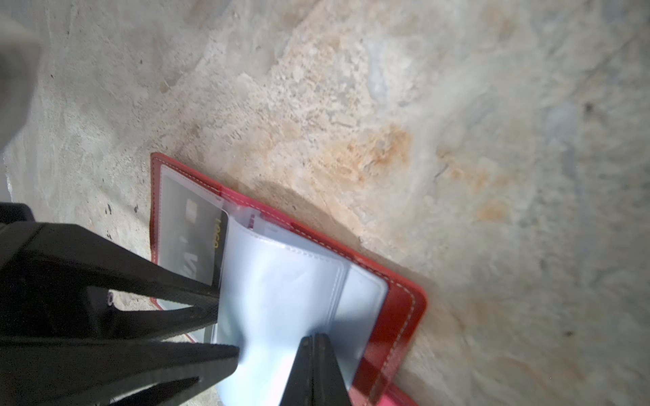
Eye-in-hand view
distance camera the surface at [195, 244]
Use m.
0.136 meters
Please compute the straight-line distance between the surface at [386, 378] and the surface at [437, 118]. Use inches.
3.5 inches
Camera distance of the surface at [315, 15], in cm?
8.3 centimeters
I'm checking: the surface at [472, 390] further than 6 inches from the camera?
no
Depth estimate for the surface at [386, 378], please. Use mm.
88 millimeters
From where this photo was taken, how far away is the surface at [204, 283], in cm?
13.7 centimeters
